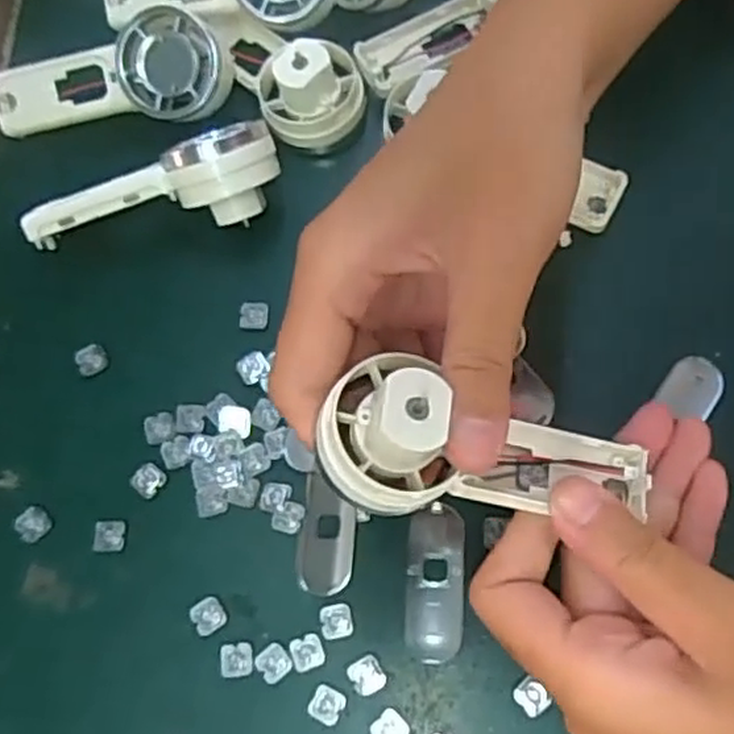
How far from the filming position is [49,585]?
0.283 m

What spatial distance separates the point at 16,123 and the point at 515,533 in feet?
0.805

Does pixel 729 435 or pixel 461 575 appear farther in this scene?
pixel 729 435

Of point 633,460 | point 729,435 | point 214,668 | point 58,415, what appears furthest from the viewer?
point 729,435

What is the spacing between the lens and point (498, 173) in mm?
202

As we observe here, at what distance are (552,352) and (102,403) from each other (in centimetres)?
17.9

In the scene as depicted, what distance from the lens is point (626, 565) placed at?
0.685ft

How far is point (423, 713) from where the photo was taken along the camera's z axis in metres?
0.262

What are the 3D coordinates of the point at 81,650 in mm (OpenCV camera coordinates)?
(-92, 91, 275)

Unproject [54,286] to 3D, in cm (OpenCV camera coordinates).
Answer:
(-11.6, -3.0, 31.7)

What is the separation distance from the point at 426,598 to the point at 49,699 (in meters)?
0.123

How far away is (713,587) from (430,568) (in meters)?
0.098

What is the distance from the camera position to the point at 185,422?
295 mm

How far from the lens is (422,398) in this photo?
0.670ft

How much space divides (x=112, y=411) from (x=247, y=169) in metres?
0.098

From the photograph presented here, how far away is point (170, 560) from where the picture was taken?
0.282 m

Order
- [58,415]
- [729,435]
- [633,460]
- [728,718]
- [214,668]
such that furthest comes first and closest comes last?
[729,435] > [58,415] > [214,668] > [633,460] > [728,718]

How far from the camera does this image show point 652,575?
0.206m

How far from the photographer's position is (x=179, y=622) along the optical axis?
0.903 feet

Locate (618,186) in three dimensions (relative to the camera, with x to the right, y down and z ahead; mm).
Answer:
(93, -67, 298)

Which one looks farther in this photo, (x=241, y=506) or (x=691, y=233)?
(x=691, y=233)

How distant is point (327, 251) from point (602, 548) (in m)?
0.105

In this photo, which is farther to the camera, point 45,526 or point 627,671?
point 45,526
